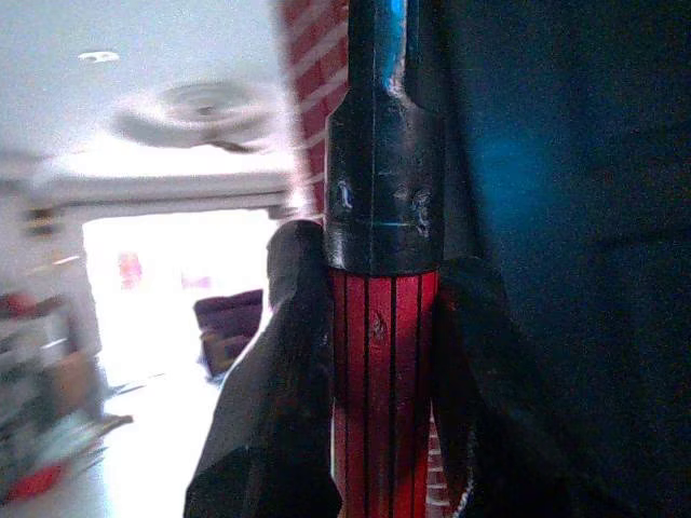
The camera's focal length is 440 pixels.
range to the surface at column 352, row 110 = 7.3 centimeters
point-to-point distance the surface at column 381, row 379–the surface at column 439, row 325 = 1.5 centimeters
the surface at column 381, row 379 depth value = 8.2 centimeters
